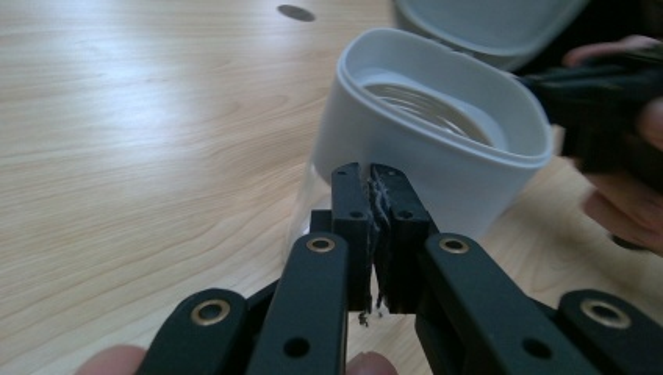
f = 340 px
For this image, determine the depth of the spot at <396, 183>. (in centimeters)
approximately 9.6cm
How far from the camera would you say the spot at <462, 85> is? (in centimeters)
approximately 16.6cm
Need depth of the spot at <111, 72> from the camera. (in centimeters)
approximately 23.7cm
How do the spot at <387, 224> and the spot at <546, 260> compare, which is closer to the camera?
the spot at <387, 224>
